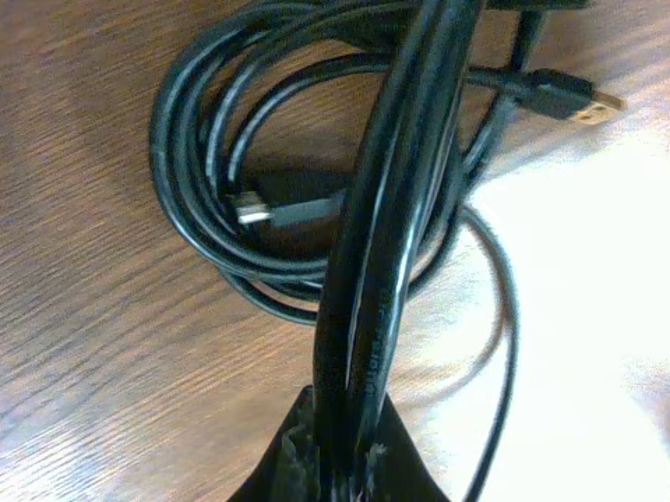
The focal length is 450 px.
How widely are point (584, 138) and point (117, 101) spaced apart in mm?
198

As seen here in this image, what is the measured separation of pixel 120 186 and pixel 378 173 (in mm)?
113

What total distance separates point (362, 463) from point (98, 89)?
136mm

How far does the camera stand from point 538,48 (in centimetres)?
19.0

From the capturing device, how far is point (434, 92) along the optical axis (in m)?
0.069

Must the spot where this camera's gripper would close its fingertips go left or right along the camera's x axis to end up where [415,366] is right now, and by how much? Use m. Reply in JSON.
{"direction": "right", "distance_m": 0.035}

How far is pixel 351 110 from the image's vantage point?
171 mm

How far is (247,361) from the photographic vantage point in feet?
0.597

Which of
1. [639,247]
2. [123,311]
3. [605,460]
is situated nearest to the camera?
[123,311]

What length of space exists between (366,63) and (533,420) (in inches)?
8.15

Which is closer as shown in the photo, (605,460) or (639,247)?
(639,247)

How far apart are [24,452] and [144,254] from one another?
8.3 centimetres

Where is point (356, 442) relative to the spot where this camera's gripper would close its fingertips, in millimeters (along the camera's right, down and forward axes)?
(1, -1, -18)

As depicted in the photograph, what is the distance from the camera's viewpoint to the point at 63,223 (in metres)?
0.150

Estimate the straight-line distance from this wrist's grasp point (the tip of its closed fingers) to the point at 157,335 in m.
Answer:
0.099

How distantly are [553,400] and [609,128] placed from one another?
0.148 meters

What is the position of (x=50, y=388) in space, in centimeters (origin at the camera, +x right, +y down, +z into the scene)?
(-9.9, 4.8, 16.0)

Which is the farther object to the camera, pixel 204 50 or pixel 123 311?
pixel 123 311

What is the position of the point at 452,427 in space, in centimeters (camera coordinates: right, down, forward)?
(6.0, 9.0, 22.7)

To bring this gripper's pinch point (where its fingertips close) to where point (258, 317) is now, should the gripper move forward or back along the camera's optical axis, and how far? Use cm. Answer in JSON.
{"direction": "forward", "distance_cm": 8.4}

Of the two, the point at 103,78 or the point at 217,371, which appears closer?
the point at 103,78

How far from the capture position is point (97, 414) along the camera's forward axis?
0.550 feet

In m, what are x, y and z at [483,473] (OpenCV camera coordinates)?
(0.081, 0.122, 0.243)

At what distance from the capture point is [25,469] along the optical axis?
0.539 feet

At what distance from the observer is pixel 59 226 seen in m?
0.150

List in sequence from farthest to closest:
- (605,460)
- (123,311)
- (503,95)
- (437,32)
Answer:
(605,460)
(503,95)
(123,311)
(437,32)

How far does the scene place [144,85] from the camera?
0.485 feet
